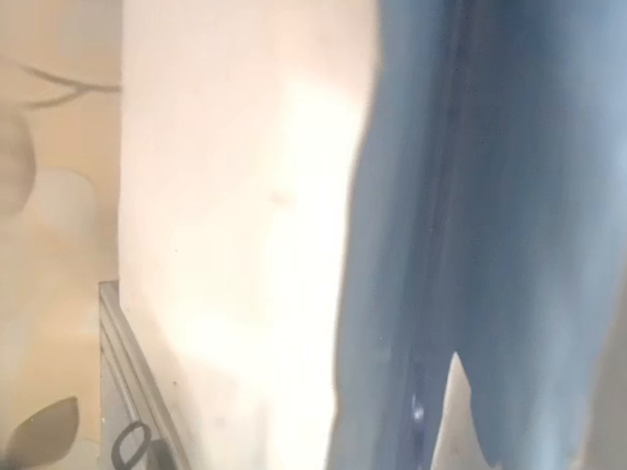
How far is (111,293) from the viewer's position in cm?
57.5

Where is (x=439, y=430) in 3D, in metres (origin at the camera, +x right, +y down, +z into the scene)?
(0.036, 0.052, 0.134)

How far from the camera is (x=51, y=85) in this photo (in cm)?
51.1

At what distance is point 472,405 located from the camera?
0.403 ft

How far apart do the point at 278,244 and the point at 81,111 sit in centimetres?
38.0

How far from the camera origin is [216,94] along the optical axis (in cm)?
27.7

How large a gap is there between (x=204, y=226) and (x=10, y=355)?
0.393 m

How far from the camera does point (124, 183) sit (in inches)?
18.70

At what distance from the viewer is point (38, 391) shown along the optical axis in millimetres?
608

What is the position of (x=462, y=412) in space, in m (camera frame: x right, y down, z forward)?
(0.040, 0.044, 0.126)

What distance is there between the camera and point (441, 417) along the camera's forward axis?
13.3 centimetres

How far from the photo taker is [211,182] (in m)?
0.288

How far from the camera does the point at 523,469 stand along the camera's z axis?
10.9 centimetres

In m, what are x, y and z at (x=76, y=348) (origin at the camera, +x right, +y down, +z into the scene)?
(-0.256, 0.123, 0.611)

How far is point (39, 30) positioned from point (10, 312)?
253 mm

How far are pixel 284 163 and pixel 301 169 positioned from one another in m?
0.015
